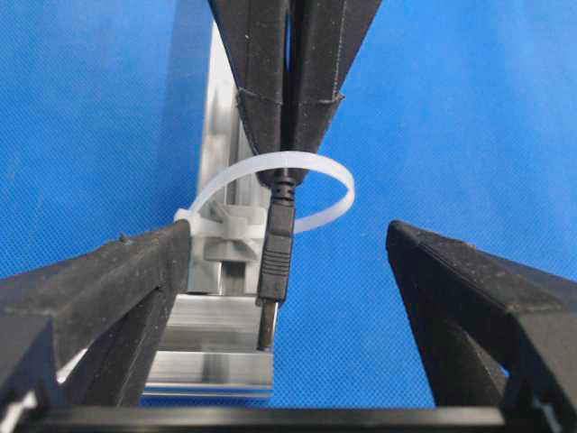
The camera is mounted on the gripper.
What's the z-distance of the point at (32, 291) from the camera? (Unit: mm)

Roughly 88 millimeters

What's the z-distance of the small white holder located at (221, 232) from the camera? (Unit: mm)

Roughly 190 millimeters

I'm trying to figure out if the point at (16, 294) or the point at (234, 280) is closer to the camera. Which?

The point at (16, 294)

